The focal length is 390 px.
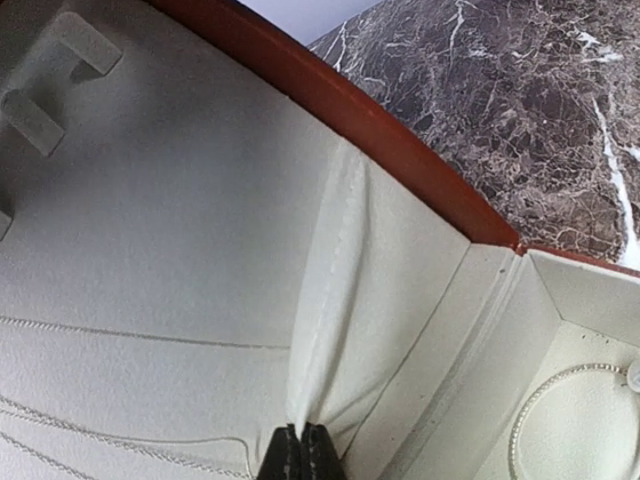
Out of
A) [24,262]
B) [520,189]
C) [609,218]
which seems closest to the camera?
[24,262]

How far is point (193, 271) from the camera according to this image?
0.09m

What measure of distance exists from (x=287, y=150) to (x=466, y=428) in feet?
0.35

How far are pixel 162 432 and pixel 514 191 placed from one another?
0.627ft

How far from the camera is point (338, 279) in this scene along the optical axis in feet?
0.33

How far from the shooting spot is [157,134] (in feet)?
0.28

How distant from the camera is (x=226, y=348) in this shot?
0.10 metres

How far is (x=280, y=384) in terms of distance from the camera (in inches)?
3.97

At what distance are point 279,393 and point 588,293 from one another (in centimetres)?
9.9

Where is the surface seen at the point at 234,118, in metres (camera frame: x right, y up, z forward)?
(-0.021, 0.030, 0.092)

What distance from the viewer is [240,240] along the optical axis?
0.10 m

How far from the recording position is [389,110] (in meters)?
0.31

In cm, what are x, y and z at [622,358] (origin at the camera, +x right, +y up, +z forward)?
(11.3, -4.4, 11.2)

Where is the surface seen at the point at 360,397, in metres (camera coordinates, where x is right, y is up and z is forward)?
(0.012, -0.044, 0.105)

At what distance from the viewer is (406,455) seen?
105 mm

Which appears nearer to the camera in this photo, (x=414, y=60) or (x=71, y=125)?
(x=71, y=125)

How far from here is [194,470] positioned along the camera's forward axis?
0.312 ft

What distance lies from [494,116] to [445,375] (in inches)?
7.19

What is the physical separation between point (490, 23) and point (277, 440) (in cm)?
33.4

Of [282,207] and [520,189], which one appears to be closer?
[282,207]

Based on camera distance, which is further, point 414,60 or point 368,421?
point 414,60

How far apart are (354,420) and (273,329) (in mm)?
36

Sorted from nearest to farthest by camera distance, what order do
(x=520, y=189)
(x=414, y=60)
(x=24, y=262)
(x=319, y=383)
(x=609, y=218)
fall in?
(x=24, y=262) → (x=319, y=383) → (x=609, y=218) → (x=520, y=189) → (x=414, y=60)
